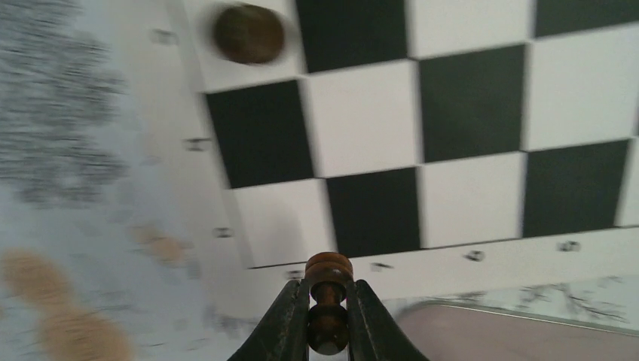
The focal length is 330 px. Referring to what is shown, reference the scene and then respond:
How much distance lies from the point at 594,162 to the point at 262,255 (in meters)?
0.131

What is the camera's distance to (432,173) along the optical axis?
12.1 cm

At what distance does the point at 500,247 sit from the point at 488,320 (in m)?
0.039

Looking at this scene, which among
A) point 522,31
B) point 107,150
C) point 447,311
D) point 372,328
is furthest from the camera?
point 447,311

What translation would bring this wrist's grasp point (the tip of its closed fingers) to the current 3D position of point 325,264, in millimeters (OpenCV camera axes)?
(0, -9, 5)

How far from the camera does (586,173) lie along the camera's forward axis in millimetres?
119

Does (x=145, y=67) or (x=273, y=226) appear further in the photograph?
(x=273, y=226)

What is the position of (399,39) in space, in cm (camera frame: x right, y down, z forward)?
(2.6, -4.5, 10.5)

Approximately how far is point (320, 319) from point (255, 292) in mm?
69

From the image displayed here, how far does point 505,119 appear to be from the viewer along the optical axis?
0.370ft

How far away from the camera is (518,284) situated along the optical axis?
137 mm

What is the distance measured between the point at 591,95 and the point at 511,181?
1.48 inches

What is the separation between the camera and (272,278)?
0.142 meters

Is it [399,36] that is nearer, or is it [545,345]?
[399,36]

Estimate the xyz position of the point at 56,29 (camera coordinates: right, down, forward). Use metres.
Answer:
(-0.089, -0.051, 0.109)

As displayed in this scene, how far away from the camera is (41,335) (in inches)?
6.37

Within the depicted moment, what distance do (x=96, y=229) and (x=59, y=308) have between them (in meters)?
0.054

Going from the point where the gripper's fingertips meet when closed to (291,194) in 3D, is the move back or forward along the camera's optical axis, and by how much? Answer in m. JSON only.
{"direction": "forward", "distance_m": 0.032}

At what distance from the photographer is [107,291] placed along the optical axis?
15.0cm

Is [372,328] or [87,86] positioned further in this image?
[87,86]

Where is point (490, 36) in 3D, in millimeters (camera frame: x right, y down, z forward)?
(54, -46, 103)

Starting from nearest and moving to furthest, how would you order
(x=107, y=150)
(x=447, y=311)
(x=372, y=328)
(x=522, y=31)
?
(x=372, y=328), (x=522, y=31), (x=107, y=150), (x=447, y=311)

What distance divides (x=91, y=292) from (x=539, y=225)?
19.7 centimetres

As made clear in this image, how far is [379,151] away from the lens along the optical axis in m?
0.119

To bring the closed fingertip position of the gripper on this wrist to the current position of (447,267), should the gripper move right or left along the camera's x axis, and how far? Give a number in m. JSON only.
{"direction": "right", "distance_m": 0.051}

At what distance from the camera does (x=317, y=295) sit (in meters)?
0.095

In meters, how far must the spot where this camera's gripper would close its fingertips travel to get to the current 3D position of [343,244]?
0.040
